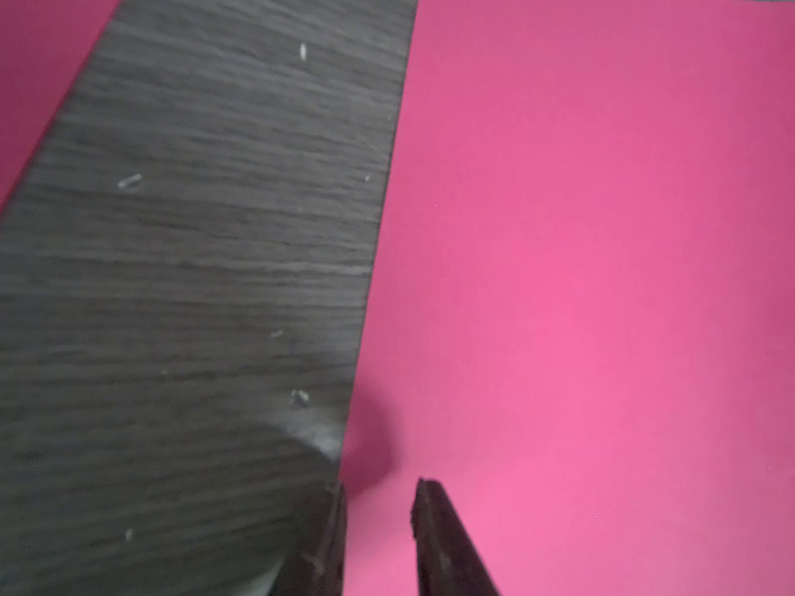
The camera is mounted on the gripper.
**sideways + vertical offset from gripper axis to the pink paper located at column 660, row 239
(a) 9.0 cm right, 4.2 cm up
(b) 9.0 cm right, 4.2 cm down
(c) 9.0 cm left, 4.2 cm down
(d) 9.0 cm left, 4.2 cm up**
a

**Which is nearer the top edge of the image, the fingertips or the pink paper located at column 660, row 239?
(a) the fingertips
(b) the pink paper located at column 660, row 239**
b

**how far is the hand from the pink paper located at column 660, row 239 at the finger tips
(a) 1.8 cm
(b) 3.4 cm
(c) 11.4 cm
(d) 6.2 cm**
c

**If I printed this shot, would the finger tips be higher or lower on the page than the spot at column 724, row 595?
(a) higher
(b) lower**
a

